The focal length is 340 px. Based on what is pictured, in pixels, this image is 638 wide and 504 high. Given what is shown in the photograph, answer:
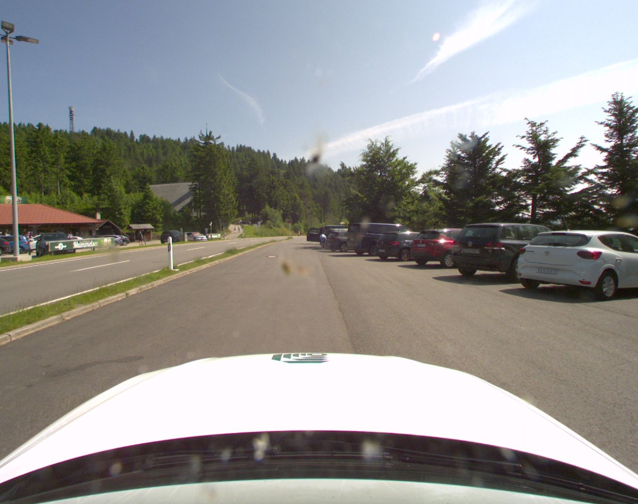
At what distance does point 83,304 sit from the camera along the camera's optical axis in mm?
6439

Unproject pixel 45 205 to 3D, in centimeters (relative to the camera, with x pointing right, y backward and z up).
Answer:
(-4763, -5500, 789)

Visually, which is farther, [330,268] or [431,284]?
[330,268]

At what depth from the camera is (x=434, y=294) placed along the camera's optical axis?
792cm

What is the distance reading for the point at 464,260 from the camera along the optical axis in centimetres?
1063

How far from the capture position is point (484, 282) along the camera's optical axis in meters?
9.84

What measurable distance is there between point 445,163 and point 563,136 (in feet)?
33.5

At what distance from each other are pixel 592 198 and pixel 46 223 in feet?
182

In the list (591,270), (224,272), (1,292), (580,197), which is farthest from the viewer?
(580,197)

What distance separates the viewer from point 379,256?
17602 millimetres

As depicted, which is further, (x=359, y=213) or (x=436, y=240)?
(x=359, y=213)

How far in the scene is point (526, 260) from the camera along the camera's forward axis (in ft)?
28.7

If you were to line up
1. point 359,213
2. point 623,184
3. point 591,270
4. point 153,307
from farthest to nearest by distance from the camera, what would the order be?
point 359,213
point 623,184
point 591,270
point 153,307

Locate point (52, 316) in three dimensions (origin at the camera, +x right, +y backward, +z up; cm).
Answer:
(-447, -546, -107)

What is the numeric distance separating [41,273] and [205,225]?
57.6 metres

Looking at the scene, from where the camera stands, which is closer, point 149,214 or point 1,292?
point 1,292

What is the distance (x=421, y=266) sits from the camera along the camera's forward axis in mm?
14117

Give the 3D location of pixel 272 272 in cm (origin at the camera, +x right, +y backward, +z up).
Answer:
(-168, -1178, -69)

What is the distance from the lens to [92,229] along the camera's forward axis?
155ft

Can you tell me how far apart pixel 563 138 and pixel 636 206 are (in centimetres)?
538

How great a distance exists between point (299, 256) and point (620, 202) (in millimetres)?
16607

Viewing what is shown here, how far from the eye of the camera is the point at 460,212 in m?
22.4

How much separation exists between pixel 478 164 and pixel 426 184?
782cm
